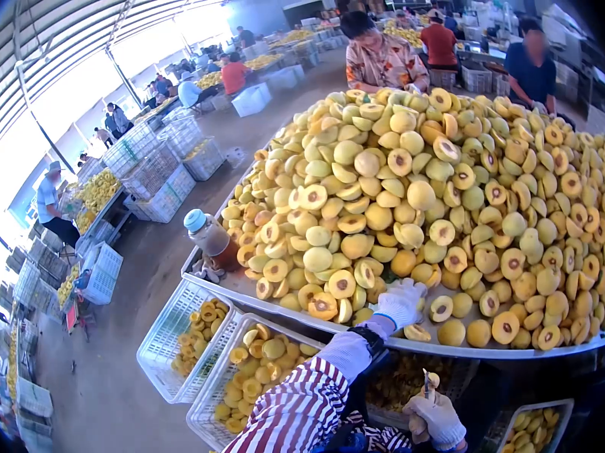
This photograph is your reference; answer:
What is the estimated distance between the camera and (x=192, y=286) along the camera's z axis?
40.29 inches

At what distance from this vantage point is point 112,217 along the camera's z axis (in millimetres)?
2163

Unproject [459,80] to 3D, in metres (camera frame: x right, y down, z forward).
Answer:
(1.896, -1.712, 1.870)

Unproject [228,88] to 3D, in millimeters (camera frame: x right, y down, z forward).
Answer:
(-996, -1897, 2659)

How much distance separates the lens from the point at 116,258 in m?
1.64

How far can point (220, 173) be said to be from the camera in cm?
213.1

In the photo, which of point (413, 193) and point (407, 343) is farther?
point (413, 193)

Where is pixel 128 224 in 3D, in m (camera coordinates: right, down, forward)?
(-1.989, -0.010, 2.128)

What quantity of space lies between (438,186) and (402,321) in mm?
323

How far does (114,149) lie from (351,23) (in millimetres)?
2016

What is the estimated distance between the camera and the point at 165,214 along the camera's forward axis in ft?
5.98

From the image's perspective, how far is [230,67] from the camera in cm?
263.4

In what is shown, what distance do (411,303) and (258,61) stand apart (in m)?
4.63

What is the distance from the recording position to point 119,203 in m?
2.20

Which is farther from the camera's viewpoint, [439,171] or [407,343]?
[439,171]

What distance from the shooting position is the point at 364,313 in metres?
0.51

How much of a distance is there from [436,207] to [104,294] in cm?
224.9

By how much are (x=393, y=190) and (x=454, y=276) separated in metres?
0.27

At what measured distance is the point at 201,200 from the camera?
74.21 inches

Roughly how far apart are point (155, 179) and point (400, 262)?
1.92m
